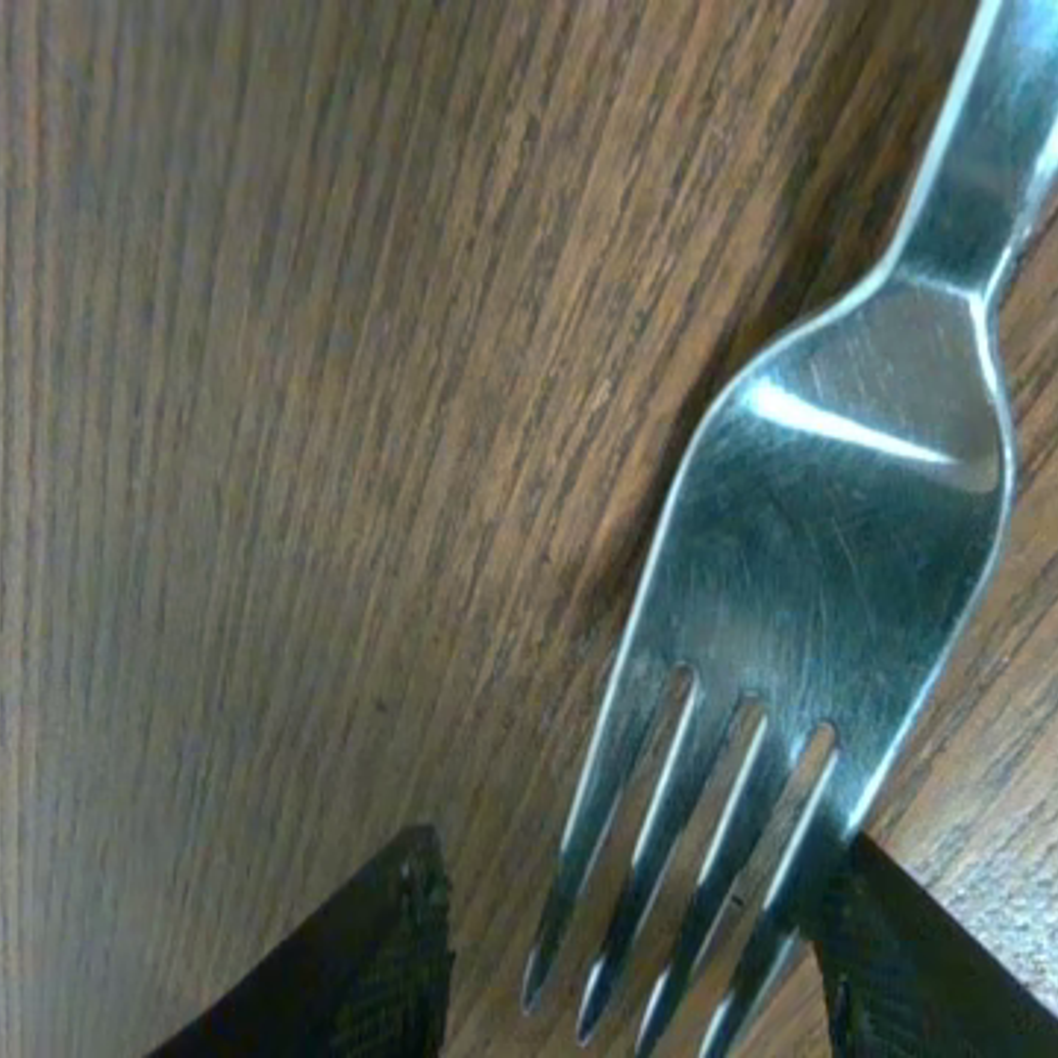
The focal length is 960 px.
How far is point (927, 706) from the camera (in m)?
0.09
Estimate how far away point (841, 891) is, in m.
0.08
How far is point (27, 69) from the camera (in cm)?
8.3
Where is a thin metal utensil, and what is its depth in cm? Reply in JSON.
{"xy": [833, 518], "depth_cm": 7.5}
